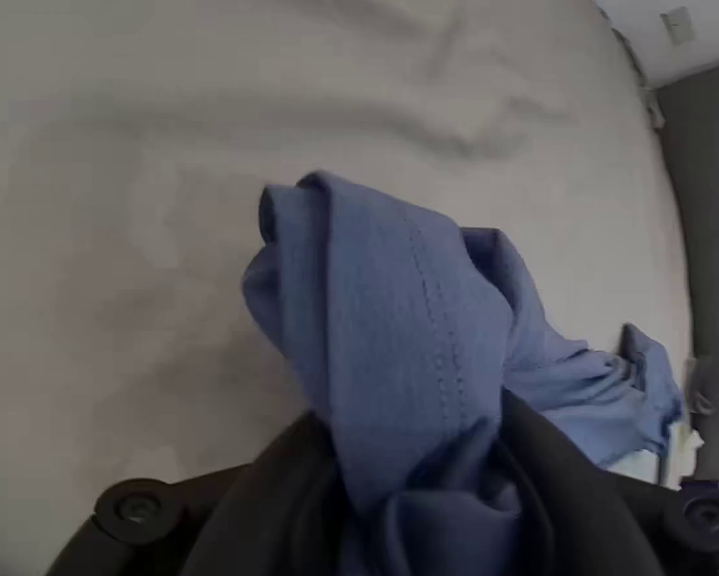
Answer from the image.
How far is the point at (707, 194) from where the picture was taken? approximately 0.827 meters
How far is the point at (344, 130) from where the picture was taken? approximately 0.173 meters
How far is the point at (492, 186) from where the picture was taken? approximately 0.238 meters
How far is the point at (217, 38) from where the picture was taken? approximately 0.135 meters
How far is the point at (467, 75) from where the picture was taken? approximately 0.236 meters
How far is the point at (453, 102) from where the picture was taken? approximately 0.222 meters
